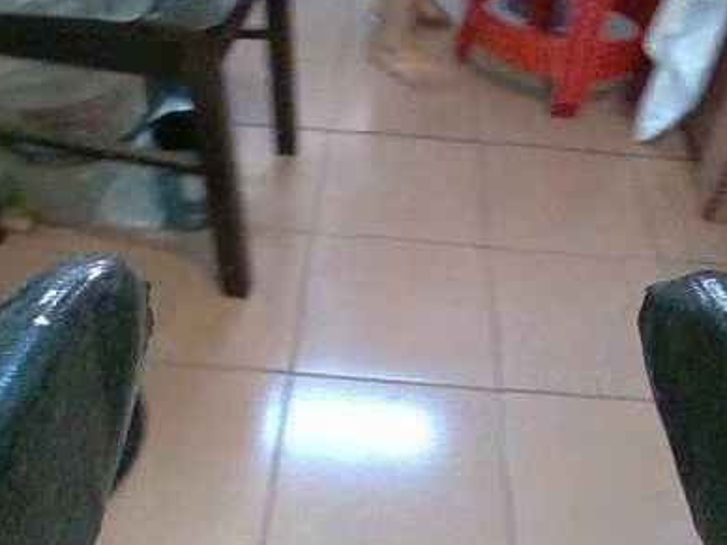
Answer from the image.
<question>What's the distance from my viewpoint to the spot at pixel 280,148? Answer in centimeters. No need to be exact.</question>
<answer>roughly 128 centimeters</answer>
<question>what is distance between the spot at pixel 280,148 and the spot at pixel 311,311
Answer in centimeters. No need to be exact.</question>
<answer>roughly 35 centimeters</answer>
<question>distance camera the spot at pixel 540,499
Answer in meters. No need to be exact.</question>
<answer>roughly 0.88 meters</answer>
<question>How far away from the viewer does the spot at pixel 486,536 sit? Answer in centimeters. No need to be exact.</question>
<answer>roughly 85 centimeters</answer>
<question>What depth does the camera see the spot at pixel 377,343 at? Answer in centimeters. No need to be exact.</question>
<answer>roughly 101 centimeters</answer>
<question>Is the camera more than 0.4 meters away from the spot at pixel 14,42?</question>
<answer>yes</answer>
